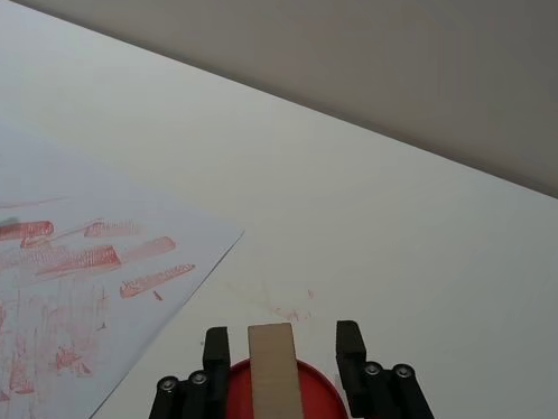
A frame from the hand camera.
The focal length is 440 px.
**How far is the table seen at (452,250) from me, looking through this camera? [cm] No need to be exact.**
28 centimeters

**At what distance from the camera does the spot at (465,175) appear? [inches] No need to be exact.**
13 inches

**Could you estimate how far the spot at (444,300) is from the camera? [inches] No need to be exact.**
10 inches

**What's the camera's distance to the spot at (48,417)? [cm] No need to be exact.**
18 centimeters

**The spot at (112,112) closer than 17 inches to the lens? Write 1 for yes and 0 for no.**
1

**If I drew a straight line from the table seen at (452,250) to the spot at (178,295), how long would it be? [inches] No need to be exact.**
7 inches

